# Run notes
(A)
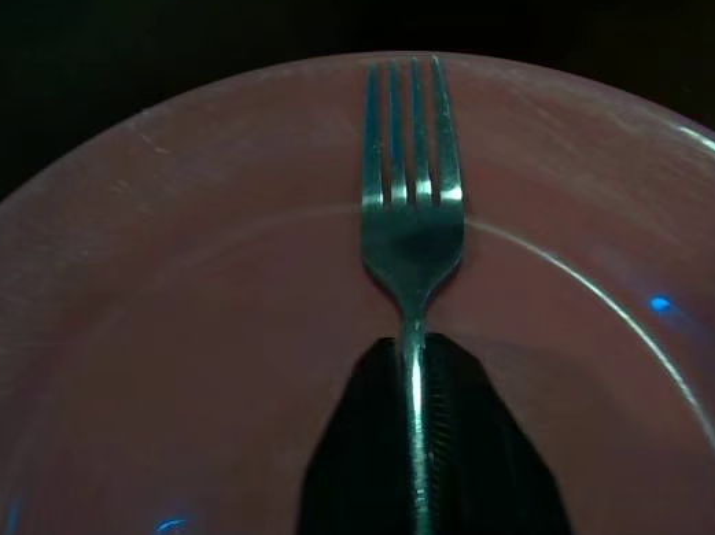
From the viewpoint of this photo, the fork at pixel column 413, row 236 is 11.2 cm away.
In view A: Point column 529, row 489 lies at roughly 7.0 cm from the camera.
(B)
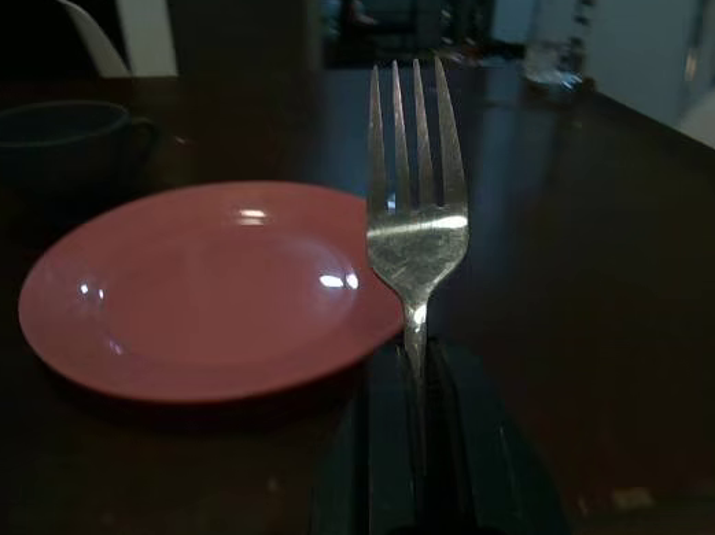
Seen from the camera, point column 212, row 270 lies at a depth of 31.6 cm.
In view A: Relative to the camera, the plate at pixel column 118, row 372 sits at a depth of 11.1 cm.
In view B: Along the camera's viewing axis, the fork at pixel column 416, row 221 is 12.6 cm out.
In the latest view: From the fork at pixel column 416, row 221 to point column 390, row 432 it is 6.1 cm.
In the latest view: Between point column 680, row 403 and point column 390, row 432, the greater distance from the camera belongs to point column 680, row 403.
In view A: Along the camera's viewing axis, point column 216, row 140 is 12.5 cm out.
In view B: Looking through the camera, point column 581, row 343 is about 28.2 cm away.
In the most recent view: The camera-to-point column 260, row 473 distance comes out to 20.2 cm.
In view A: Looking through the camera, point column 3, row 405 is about 10.6 cm away.
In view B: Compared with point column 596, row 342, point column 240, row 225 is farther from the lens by 8.0 cm.
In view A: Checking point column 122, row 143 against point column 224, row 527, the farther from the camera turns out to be point column 122, row 143.
